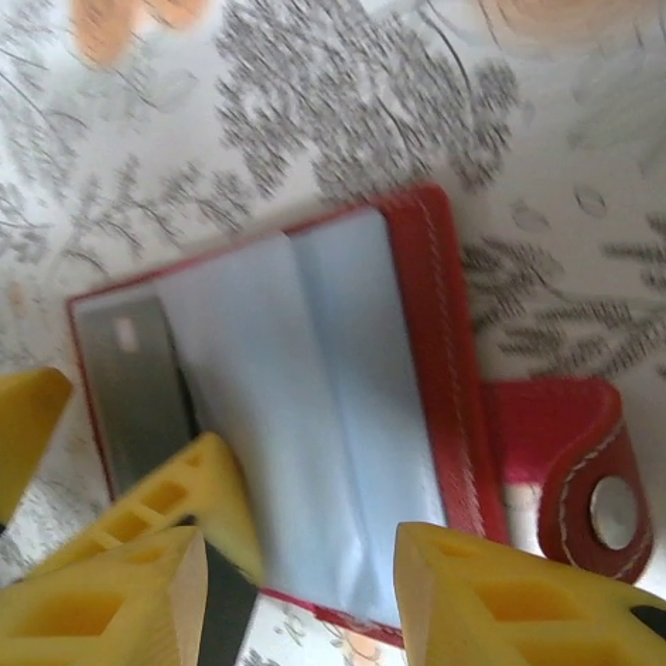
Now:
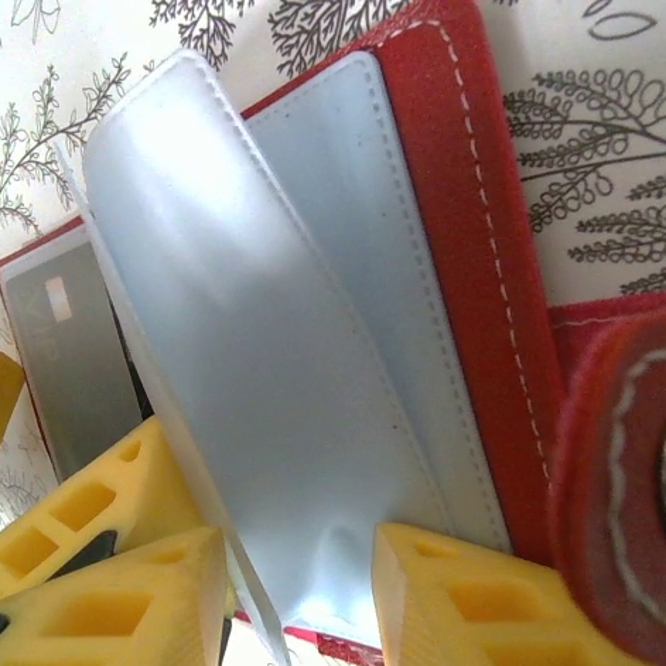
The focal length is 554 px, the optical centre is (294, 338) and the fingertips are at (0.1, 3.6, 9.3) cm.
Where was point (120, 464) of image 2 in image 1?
[189, 468]
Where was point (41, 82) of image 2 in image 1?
[123, 165]
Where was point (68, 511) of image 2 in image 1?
[153, 500]
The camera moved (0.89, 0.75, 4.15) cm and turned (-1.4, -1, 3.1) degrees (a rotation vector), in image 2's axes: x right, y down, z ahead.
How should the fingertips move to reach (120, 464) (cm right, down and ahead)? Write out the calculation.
Same point in image 1: (189, 468)
Lens distortion: small
With the camera's turn undone = (189, 468) rotated by (1.4, 1, -3.1) degrees = (206, 459)
Shift in x = 206 - 120 = 86 px
Pixels from centre = 206 - 294 = -88 px
Depth = (focal length × move right - pixels from centre × move ahead) / shift = (554 × 0.89 - (-88) × 4.15) / 86 = (493.06 - (-365.2)) / 86 = 858.26 / 86 = 10.0 cm
Right of the camera = (x - centre x) × depth / focal length = (120 - 294) × 10.0 / 554 = -3.1 cm
Down from the camera = (y - centre y) × depth / focal length = (464 - 338) × 10.0 / 554 = 2.3 cm
Offset = (right, down, depth) - fingertips = (-3.1, 2.3, 10.0) - (0.1, 3.6, 9.3) = (-3.2, -1.3, 0.7) cm
Between the fingers? maybe
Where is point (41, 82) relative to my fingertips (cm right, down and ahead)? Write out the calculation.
Same point in image 1: (123, 165)
Lens distortion: small
With the camera's turn undone = (123, 165) rotated by (1.4, 1, -3.1) degrees = (123, 160)
Shift in x = 123 - 41 = 82 px
Pixels from centre = 123 - 294 = -171 px
Depth = (focal length × move right - pixels from centre × move ahead) / shift = (554 × 0.89 - (-171) × 4.15) / 82 = (493.06 - (-709.65)) / 82 = 1202.71 / 82 = 14.7 cm
Right of the camera = (x - centre x) × depth / focal length = (41 - 294) × 14.7 / 554 = -6.7 cm
Down from the camera = (y - centre y) × depth / focal length = (82 - 338) × 14.7 / 554 = -6.8 cm
Offset = (right, down, depth) - fingertips = (-6.7, -6.8, 14.7) - (0.1, 3.6, 9.3) = (-6.8, -10.4, 5.4) cm
Between the fingers? no
